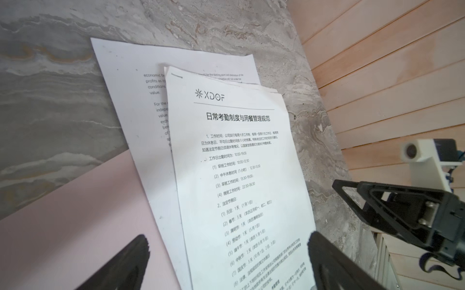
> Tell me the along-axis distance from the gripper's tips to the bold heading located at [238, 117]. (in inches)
6 inches
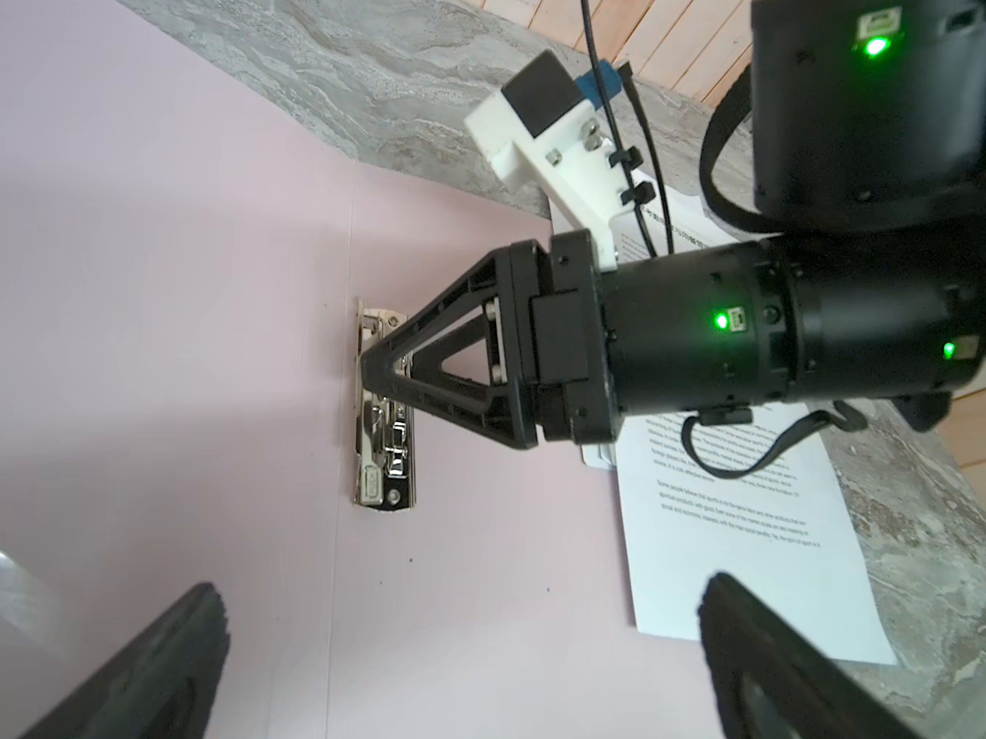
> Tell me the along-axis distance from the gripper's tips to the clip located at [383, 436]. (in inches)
5 inches
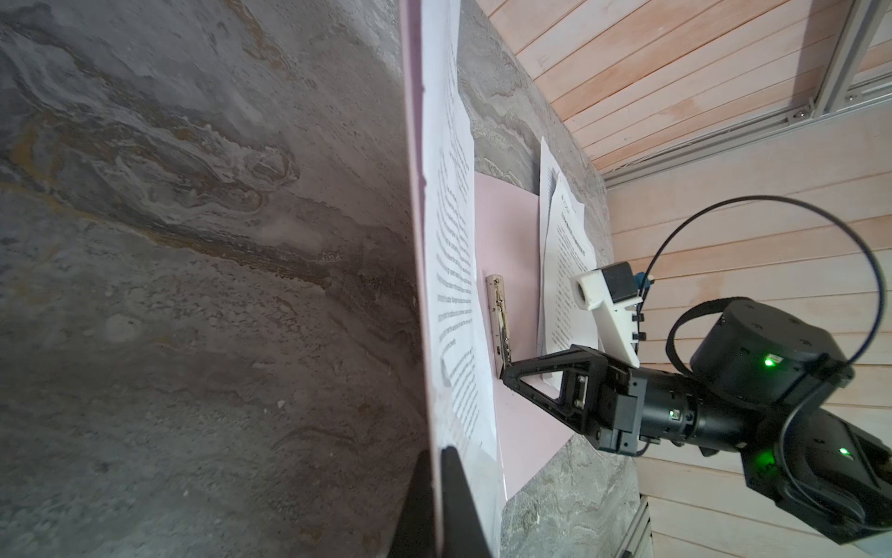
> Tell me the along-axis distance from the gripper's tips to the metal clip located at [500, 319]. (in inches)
8 inches
